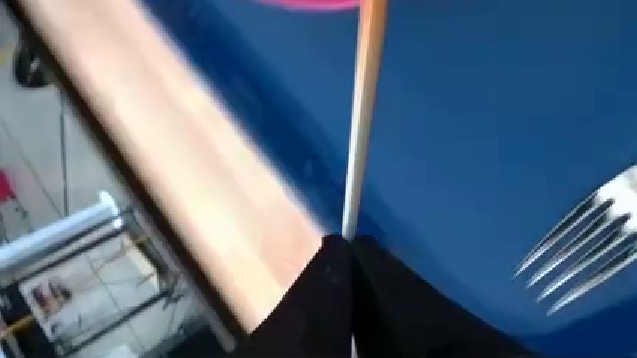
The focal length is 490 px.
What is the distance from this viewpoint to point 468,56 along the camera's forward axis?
0.18 meters

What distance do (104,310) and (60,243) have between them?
53.0 centimetres

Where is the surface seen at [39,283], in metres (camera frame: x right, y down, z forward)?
(-1.707, 0.642, 2.924)

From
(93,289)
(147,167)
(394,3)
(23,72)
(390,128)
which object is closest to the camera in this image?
(394,3)

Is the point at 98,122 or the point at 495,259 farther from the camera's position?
the point at 98,122

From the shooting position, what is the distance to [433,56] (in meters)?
0.20

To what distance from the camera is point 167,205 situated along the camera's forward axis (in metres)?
0.48

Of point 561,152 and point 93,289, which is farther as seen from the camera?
point 93,289

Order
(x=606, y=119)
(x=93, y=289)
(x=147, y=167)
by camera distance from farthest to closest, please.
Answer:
(x=93, y=289)
(x=147, y=167)
(x=606, y=119)

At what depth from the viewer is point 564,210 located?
7.19 inches

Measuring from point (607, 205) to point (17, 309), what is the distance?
307.7cm

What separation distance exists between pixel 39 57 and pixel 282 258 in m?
0.40

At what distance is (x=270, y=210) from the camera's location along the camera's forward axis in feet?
1.12

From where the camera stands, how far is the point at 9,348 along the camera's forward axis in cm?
244.7

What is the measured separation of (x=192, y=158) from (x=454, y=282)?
24.3 centimetres

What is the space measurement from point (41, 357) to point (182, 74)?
2.73 m

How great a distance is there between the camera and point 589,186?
17.2 centimetres

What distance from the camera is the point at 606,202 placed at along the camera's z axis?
170mm

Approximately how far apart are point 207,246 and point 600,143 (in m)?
0.36

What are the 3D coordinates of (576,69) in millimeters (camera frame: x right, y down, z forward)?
(84, -36, 159)

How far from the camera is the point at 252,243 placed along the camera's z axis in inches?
15.00

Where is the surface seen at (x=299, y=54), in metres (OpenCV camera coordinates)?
(-0.010, -0.065, 0.255)
